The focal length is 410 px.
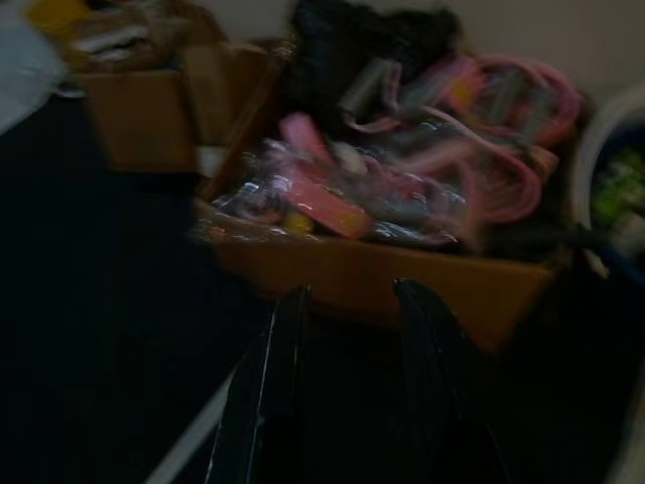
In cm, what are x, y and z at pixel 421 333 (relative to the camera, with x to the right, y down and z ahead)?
(2.0, 2.0, 8.4)

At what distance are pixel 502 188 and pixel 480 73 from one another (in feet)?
0.56

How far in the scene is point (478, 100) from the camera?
1.932ft

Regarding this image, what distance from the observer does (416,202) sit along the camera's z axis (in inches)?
21.97

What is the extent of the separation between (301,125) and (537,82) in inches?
13.50

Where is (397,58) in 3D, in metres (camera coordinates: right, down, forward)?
(0.122, -0.290, 0.664)

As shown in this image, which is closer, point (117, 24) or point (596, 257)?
point (596, 257)

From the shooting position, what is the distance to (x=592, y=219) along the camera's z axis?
0.55m

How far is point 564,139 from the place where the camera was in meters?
0.58

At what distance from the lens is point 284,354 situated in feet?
0.25

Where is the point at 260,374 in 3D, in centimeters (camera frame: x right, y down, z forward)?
(-1.1, 2.4, 7.1)

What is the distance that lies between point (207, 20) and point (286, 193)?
70.7 centimetres

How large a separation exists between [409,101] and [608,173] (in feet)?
0.97

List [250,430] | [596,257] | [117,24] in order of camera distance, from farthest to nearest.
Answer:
[117,24]
[596,257]
[250,430]

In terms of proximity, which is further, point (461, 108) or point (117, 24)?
point (117, 24)

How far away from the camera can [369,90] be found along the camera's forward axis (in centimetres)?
65.6

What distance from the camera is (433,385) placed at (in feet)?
0.23

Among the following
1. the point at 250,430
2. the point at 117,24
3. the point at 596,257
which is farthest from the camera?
the point at 117,24

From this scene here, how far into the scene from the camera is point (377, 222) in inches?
22.07

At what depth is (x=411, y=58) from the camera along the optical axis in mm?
665

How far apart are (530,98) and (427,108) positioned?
150 millimetres

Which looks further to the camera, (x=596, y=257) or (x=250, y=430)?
(x=596, y=257)

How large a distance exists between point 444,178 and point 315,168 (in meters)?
0.18
